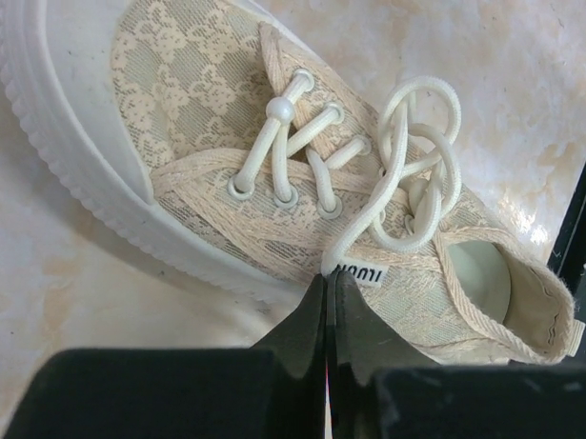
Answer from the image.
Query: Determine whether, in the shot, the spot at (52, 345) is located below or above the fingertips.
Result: Below.
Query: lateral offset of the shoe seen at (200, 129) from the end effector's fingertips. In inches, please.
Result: left 1.9
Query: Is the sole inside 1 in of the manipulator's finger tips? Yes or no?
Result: No.
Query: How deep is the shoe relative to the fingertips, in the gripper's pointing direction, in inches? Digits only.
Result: 1.5
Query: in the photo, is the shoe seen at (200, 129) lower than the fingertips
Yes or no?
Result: No.
